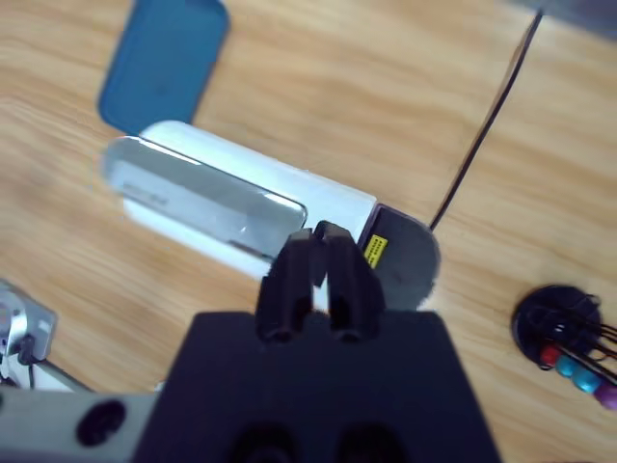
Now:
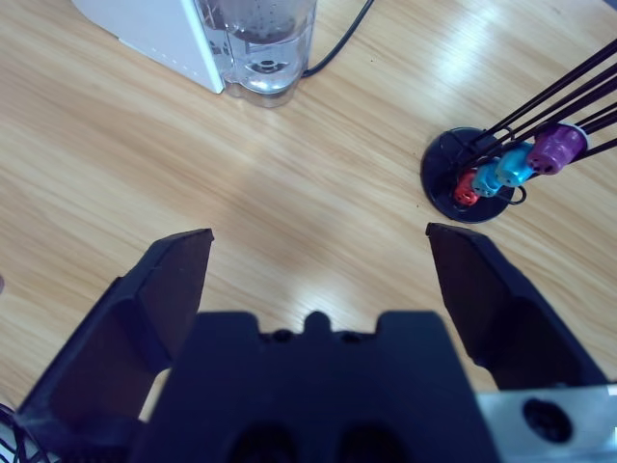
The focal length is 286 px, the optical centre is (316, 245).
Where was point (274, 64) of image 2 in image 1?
hidden
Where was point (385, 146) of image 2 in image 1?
[477, 306]
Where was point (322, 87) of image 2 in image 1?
hidden
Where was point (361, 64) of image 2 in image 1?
[452, 237]
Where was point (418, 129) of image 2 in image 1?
[508, 289]
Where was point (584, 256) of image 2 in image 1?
out of view
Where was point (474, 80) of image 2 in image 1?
[565, 236]
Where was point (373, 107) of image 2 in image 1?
[465, 274]
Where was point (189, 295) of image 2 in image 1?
on the gripper
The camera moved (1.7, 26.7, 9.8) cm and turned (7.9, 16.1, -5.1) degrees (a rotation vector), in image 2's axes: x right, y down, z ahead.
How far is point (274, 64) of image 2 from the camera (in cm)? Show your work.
In image 1: hidden, so can't triangulate
Depth ~ 25.2 cm
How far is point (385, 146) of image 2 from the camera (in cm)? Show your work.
In image 1: (477, 306)
Lens distortion: small
Corrected for the turn = (477, 306) rotated by (-7.9, -16.1, 5.1) degrees = (381, 350)
Shift in y = 350 - 146 = 204 px
Pixels from centre = 350 - 245 = 105 px
Depth = (focal length * move down - pixels from centre * move ahead) / shift = (286 * 26.7 - 105 * 9.8) / 204 = (7636.2 - 1029) / 204 = 6607.2 / 204 = 32.4 cm
